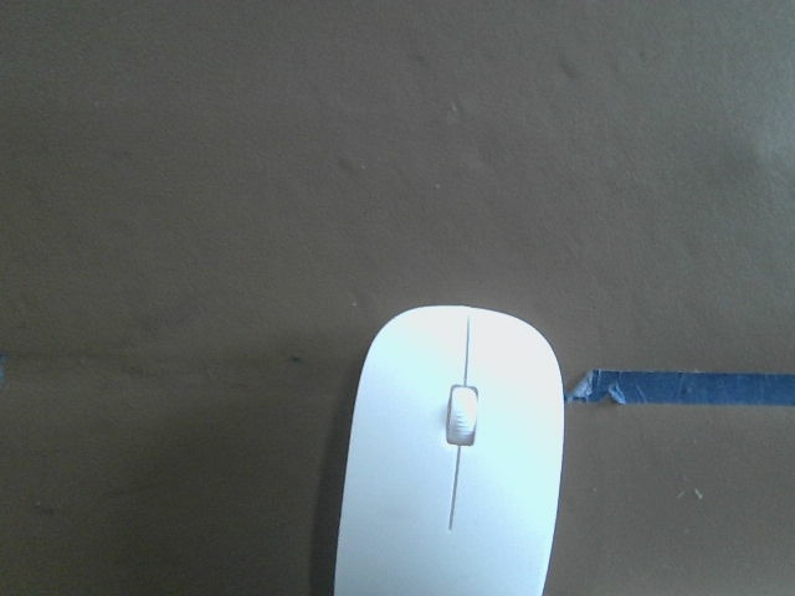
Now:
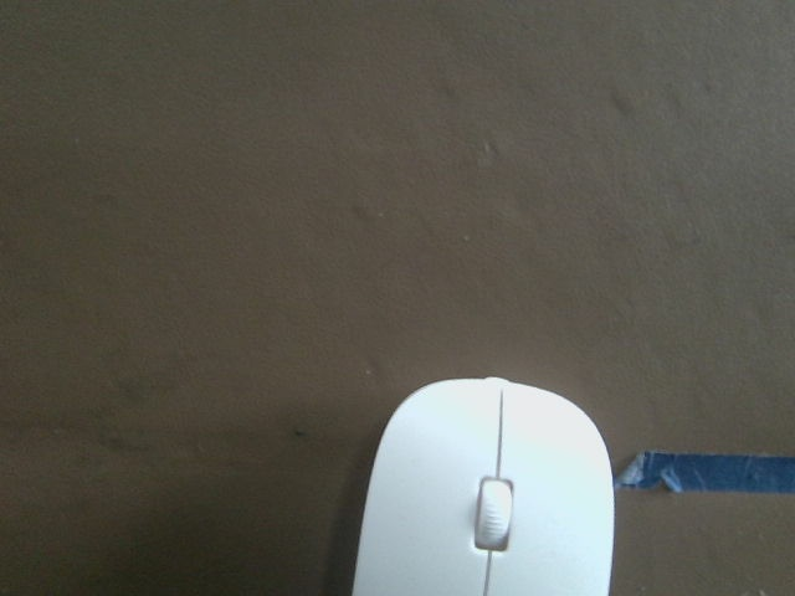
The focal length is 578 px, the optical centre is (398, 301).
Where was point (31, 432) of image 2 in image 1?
[60, 362]
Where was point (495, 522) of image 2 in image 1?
[463, 421]
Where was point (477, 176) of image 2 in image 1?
[446, 133]
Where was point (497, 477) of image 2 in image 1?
[465, 385]
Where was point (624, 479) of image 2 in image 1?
[575, 393]
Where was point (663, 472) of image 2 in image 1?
[610, 387]
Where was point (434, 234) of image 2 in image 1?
[409, 183]
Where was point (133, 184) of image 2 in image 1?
[147, 142]
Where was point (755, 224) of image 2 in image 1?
[684, 171]
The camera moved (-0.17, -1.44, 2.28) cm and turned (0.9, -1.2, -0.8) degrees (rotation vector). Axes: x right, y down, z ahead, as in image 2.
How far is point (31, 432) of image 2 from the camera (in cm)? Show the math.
Match in image 1: (60, 362)
Lens distortion: small
With the camera's turn undone = (60, 362) rotated by (-0.9, 1.2, 0.8) degrees = (75, 366)
Parallax in y = 366 - 432 = -66 px
Pixels from centre = 366 - 301 = 65 px
Depth = (focal length * move down - pixels from centre * move ahead) / parallax = (578 * (-1.44) - 65 * 2.28) / (-66) = (-832.32 - 148.2) / (-66) = -980.52 / (-66) = 14.9 cm
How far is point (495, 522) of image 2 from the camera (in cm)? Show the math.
Match in image 1: (463, 421)
Lens distortion: small
With the camera's turn undone = (463, 421) rotated by (-0.9, 1.2, 0.8) degrees = (474, 432)
Parallax in y = 432 - 522 = -90 px
Pixels from centre = 432 - 301 = 131 px
Depth = (focal length * move down - pixels from centre * move ahead) / parallax = (578 * (-1.44) - 131 * 2.28) / (-90) = (-832.32 - 298.68) / (-90) = -1131 / (-90) = 12.6 cm
